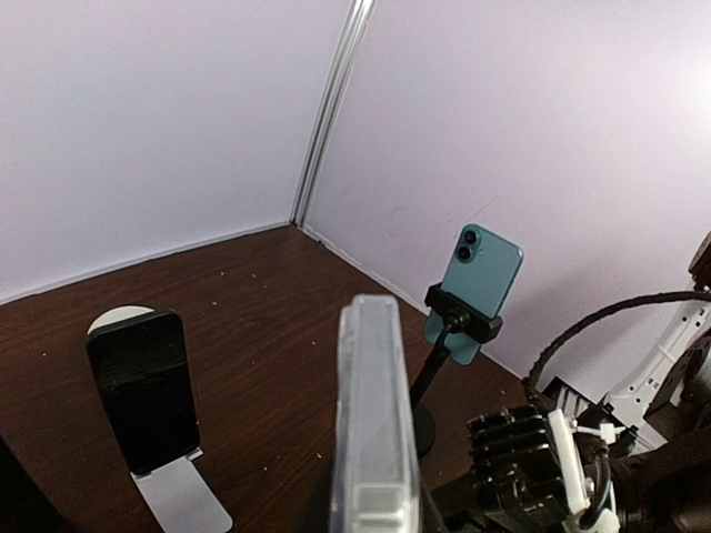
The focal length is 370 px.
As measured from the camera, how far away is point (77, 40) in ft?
1.062

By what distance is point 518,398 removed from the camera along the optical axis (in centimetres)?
55.7

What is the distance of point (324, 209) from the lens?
0.932 metres

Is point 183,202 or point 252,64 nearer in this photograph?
point 252,64

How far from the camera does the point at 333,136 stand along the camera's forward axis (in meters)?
0.840

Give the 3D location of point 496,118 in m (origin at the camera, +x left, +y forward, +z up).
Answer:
(-0.241, 0.618, 0.295)

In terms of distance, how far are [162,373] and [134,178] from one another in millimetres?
438

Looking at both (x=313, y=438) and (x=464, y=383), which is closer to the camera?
(x=313, y=438)

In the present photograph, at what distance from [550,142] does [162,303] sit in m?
0.685

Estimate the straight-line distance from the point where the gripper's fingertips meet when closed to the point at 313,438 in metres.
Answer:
0.342

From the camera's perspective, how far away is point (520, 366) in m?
0.703

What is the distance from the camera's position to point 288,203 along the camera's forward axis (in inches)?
33.47

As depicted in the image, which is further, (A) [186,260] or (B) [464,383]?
(A) [186,260]

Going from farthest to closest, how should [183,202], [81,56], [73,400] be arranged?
[183,202] → [81,56] → [73,400]

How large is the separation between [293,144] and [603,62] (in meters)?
0.632

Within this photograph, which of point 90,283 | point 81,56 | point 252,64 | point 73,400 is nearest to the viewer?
point 73,400

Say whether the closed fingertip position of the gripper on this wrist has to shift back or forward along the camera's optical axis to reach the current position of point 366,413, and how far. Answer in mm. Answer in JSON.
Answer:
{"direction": "back", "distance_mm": 35}

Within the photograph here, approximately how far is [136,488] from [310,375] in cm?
26.3

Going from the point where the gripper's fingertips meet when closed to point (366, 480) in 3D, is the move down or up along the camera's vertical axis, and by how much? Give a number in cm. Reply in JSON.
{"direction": "up", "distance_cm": 2.3}

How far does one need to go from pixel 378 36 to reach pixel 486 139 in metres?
0.342

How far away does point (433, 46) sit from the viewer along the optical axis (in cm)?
64.1

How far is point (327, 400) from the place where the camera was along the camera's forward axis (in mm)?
456

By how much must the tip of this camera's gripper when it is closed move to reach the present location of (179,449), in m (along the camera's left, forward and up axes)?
(0.154, 0.167, -0.088)

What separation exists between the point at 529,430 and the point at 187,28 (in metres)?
0.635

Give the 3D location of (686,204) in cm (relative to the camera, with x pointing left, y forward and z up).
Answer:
(-52.8, 45.0, 12.1)

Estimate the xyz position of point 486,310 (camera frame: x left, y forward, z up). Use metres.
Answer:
(-0.122, 0.363, -0.032)

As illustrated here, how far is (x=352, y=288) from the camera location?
0.676 metres
